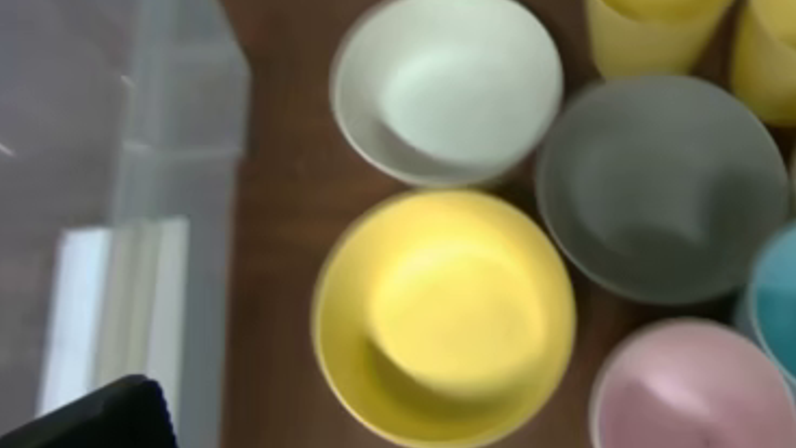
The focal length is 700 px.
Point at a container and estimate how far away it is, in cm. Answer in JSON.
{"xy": [29, 68], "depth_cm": 41.5}
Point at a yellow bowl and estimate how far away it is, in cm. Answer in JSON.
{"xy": [442, 293], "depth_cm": 36.7}
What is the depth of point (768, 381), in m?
0.27
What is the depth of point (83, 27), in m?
0.39
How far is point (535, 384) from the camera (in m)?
0.33
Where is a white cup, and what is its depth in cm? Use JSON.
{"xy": [446, 91], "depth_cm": 41.5}
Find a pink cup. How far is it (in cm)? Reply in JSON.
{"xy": [691, 412], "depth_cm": 33.6}
